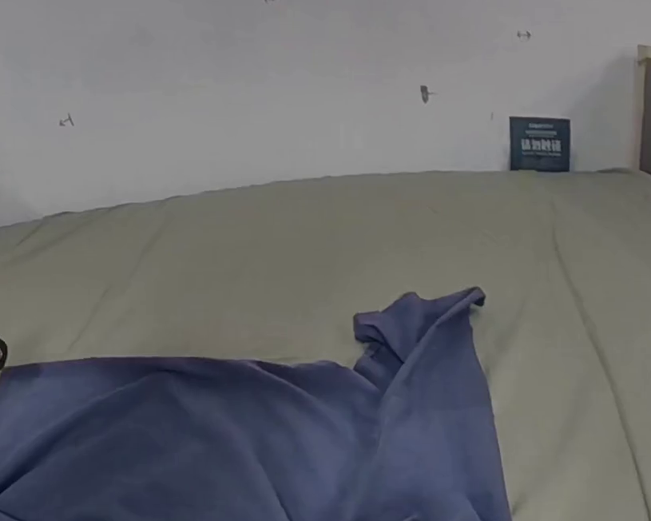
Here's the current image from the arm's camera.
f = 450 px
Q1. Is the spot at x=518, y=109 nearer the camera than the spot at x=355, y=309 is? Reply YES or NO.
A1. NO.

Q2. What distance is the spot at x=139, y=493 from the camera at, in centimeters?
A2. 28.4

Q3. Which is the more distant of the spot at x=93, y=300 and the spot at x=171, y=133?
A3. spot at x=171, y=133

